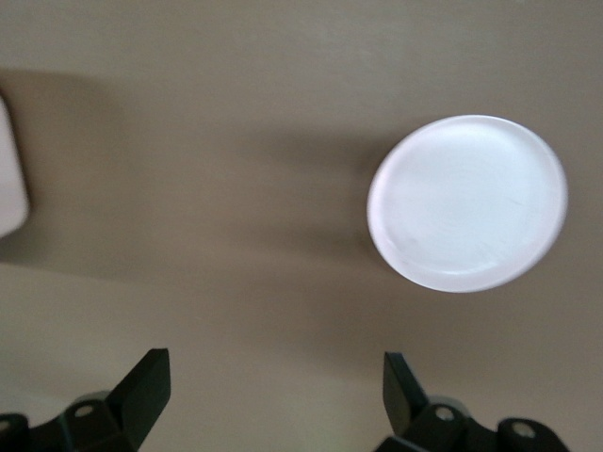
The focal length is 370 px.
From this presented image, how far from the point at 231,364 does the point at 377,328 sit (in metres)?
0.211

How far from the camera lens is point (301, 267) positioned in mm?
437

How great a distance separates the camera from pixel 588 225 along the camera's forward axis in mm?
367

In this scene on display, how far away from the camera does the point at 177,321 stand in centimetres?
49.5

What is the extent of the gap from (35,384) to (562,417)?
771 mm

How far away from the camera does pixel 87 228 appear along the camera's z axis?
1.536 feet

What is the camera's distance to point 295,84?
0.368 meters

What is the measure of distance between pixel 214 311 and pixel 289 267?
12.5cm

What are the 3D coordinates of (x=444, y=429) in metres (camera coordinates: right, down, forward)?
(0.038, 0.055, 0.098)

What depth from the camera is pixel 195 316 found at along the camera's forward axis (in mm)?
487

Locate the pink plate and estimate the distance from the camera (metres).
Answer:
[468, 202], 0.378 metres

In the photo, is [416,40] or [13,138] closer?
[416,40]

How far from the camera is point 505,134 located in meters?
0.345

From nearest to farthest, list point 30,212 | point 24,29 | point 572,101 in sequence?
1. point 572,101
2. point 24,29
3. point 30,212

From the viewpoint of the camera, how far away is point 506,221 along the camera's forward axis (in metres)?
0.377

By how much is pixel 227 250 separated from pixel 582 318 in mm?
411

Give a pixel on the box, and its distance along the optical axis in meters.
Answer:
(9, 179), 0.426 meters

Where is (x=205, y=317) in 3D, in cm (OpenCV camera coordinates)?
(-13.0, 12.0, 48.5)

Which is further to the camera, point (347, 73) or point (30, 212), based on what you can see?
point (30, 212)
